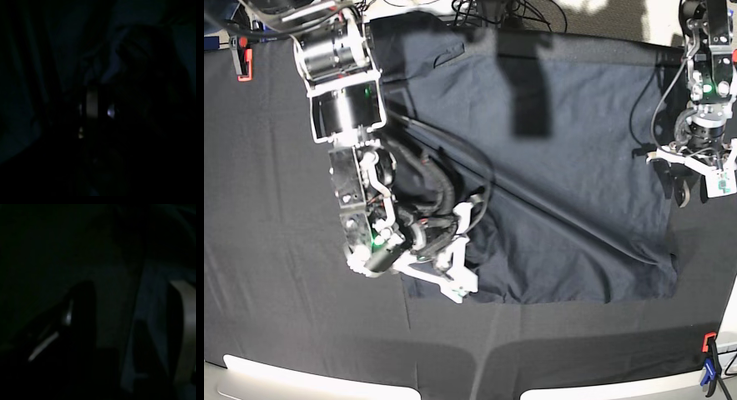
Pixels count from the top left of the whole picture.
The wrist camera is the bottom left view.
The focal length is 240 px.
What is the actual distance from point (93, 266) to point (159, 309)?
0.073 meters

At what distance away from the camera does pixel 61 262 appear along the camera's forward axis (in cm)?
22.4

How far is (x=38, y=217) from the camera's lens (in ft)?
0.884

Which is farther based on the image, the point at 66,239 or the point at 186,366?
the point at 66,239

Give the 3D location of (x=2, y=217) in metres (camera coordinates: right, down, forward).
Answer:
(-0.102, -0.092, 0.285)

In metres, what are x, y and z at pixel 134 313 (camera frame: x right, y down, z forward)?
(0.029, 0.009, 0.179)

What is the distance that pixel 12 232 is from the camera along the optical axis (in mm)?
264

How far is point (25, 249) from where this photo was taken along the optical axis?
9.63 inches

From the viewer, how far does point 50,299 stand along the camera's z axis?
0.205 metres

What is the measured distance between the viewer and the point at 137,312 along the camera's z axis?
0.589 ft

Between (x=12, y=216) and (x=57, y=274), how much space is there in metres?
0.109

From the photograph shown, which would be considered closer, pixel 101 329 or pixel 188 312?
pixel 188 312

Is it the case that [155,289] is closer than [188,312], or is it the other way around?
[188,312]

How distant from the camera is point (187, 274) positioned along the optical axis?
19.3cm

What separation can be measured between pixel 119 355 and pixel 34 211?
19.4 cm

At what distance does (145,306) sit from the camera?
0.591ft

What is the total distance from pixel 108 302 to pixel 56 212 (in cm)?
13.3
